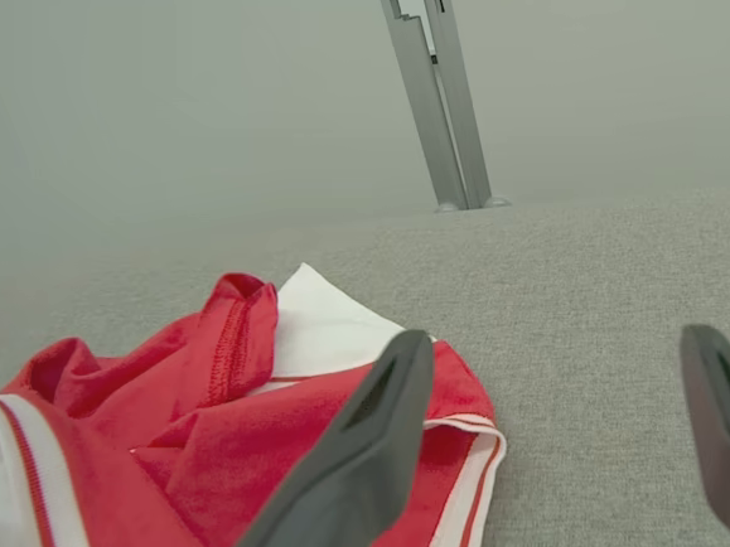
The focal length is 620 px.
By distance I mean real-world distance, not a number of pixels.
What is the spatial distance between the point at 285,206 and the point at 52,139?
12.60 inches

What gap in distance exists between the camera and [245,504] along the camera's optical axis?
0.732 feet

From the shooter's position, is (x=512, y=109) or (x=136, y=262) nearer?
(x=136, y=262)

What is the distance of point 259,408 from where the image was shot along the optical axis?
0.769ft

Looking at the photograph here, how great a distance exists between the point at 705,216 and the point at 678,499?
0.225 metres

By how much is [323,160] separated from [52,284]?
378mm

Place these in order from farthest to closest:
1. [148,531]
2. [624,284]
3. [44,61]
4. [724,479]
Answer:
[44,61], [624,284], [148,531], [724,479]

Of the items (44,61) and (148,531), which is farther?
(44,61)

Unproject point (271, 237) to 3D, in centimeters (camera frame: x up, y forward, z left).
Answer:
(2.7, 50.9, 6.7)

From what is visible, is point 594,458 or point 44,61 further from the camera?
point 44,61

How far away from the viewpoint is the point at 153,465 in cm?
23.2

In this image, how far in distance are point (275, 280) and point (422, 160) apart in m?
0.415

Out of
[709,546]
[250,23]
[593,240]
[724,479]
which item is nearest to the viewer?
[724,479]

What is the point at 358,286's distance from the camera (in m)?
0.384

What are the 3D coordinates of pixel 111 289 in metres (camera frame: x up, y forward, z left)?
(-0.012, 0.500, 0.174)

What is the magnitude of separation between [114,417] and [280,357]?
0.231 ft

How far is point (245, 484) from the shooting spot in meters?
0.226

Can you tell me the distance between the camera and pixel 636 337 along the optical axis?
26.4 centimetres

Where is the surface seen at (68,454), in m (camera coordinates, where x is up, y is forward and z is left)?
(-0.057, 0.219, 0.090)

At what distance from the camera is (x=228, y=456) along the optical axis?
0.745ft

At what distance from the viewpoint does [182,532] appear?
0.202m

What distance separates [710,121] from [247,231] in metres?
0.627

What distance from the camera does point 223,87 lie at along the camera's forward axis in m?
0.833
